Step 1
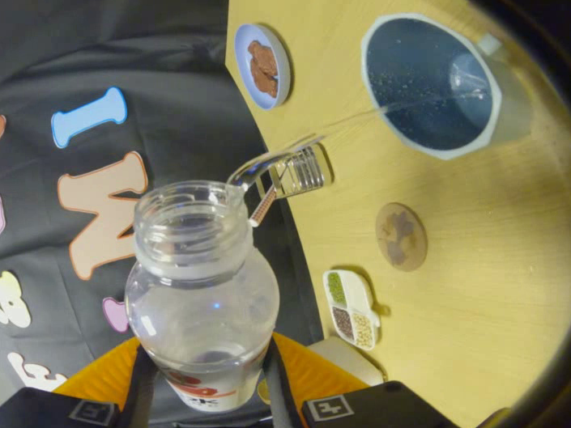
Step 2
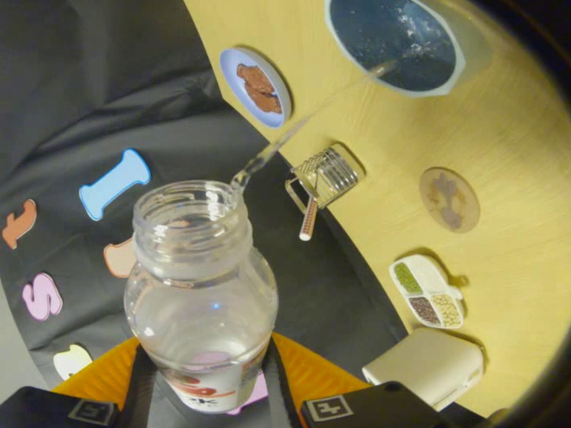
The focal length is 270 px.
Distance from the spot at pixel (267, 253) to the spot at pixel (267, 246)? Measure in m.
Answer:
0.023 meters.
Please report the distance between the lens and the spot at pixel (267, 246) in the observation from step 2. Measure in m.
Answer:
0.711 meters.
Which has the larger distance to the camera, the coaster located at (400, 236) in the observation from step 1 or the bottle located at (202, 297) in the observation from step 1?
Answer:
The coaster.
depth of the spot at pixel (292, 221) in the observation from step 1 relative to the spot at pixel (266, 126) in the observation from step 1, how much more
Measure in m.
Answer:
0.148 meters.
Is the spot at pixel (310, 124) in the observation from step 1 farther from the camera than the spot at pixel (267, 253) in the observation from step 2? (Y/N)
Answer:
N.
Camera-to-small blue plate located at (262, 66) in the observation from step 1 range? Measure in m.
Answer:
0.436 meters.
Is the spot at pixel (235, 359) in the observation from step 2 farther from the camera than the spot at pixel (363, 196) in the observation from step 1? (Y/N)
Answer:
N.
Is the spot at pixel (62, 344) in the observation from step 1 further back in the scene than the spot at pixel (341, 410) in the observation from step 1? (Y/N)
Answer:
Y.
